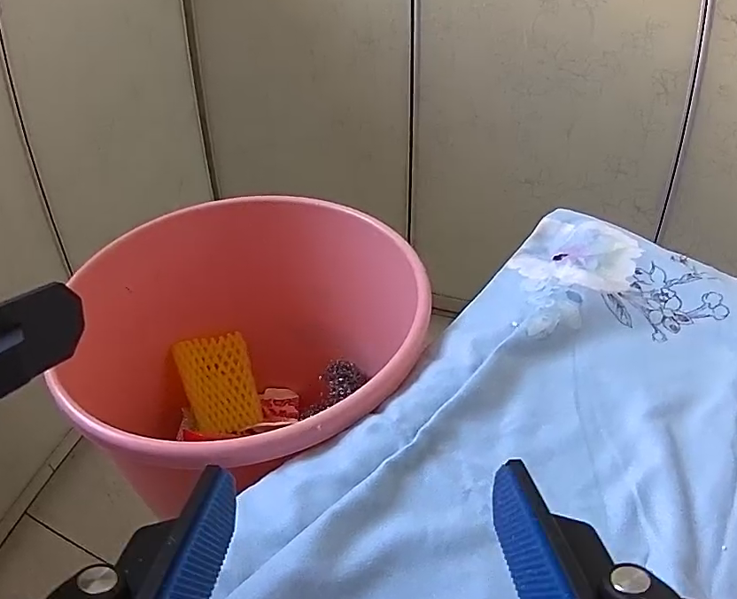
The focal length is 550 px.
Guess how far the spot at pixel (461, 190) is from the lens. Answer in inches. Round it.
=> 33 in
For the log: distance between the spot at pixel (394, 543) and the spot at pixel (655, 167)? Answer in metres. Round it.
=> 0.70 m
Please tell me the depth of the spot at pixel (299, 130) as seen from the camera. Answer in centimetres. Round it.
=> 86 cm
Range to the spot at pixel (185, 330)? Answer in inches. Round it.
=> 16 in
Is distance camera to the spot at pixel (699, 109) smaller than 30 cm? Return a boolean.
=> false
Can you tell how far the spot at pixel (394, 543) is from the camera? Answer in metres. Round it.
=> 0.19 m
